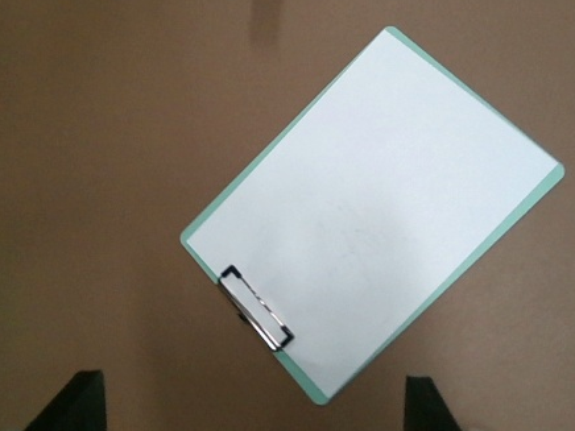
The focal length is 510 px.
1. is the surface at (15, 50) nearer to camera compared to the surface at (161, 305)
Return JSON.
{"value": false}
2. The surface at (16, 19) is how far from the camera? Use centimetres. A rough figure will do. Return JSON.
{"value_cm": 65}
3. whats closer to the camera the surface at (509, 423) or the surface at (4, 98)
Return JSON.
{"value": "surface at (509, 423)"}
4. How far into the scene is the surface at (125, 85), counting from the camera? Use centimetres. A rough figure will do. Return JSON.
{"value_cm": 59}
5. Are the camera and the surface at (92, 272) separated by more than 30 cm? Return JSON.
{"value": true}
